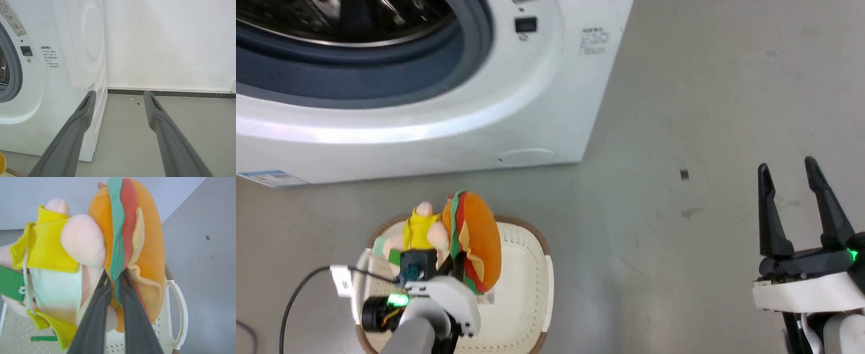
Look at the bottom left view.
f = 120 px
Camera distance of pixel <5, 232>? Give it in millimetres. 352
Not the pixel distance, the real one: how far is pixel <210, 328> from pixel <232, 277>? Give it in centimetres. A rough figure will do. 21
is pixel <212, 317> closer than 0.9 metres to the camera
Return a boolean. True
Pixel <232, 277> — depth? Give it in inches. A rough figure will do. 17
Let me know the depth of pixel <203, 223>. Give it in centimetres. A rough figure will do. 48
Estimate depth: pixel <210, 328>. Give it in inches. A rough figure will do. 15
